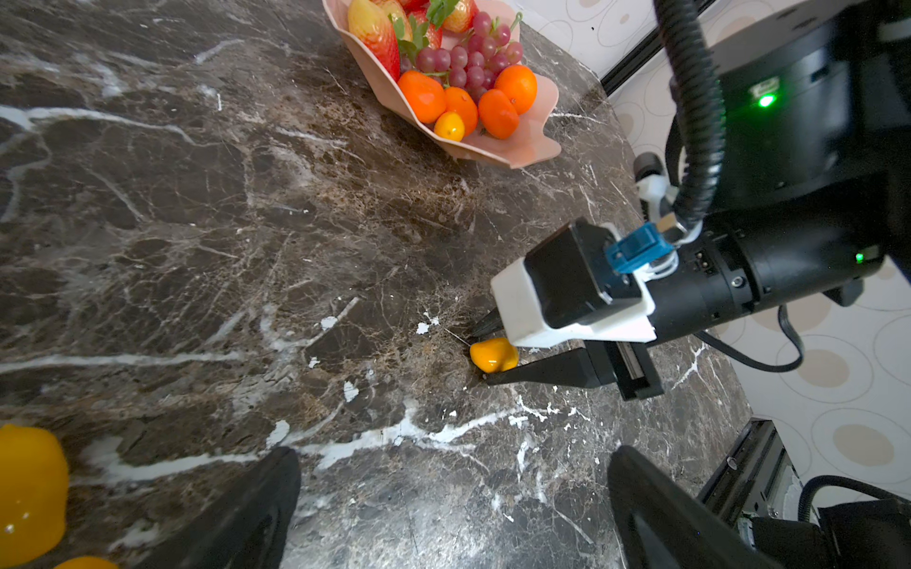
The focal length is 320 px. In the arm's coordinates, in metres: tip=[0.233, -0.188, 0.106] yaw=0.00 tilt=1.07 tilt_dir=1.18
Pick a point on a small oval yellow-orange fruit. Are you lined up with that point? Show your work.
Small oval yellow-orange fruit: at (495, 354)
Spot straight below the gripper: (340, 467)
Error right in the picture ≈ 0.094 m
Error up in the picture ≈ 0.066 m
Picture right, in the arm's axes = (cos(yaw), sin(yaw)) = (cos(0.00), sin(0.00)) = (1.000, 0.000)
Picture up, in the arm's axes = (-sin(yaw), cos(yaw)) = (0.000, 1.000)
Move = error right × picture right + error up × picture up = 0.094 × (1.000, 0.000) + 0.066 × (0.000, 1.000) = (0.094, 0.066) m
Target = tip + move = (0.233, -0.188) + (0.094, 0.066) = (0.327, -0.122) m
Distance to move = √(0.094² + 0.066²) = 0.115 m
Lined up (within 0.02 m)? 0.115 ≥ 0.02, so no
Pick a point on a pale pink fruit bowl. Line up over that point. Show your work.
Pale pink fruit bowl: at (526, 149)
Spot straight below the gripper: (340, 467)
Error right in the picture ≈ 0.122 m
Error up in the picture ≈ 0.247 m
Picture right, in the arm's axes = (cos(yaw), sin(yaw)) = (cos(0.00), sin(0.00)) = (1.000, 0.000)
Picture up, in the arm's axes = (-sin(yaw), cos(yaw)) = (0.000, 1.000)
Move = error right × picture right + error up × picture up = 0.122 × (1.000, 0.000) + 0.247 × (0.000, 1.000) = (0.122, 0.247) m
Target = tip + move = (0.233, -0.188) + (0.122, 0.247) = (0.355, 0.059) m
Distance to move = √(0.122² + 0.247²) = 0.275 m
Already lined up (within 0.02 m)? 0.275 ≥ 0.02, so no
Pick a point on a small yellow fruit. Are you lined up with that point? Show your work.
Small yellow fruit: at (450, 127)
Spot straight below the gripper: (340, 467)
Error right in the picture ≈ 0.041 m
Error up in the picture ≈ 0.229 m
Picture right, in the arm's axes = (cos(yaw), sin(yaw)) = (cos(0.00), sin(0.00)) = (1.000, 0.000)
Picture up, in the arm's axes = (-sin(yaw), cos(yaw)) = (0.000, 1.000)
Move = error right × picture right + error up × picture up = 0.041 × (1.000, 0.000) + 0.229 × (0.000, 1.000) = (0.041, 0.229) m
Target = tip + move = (0.233, -0.188) + (0.041, 0.229) = (0.274, 0.041) m
Distance to move = √(0.041² + 0.229²) = 0.233 m
Lined up (within 0.02 m)? 0.233 ≥ 0.02, so no
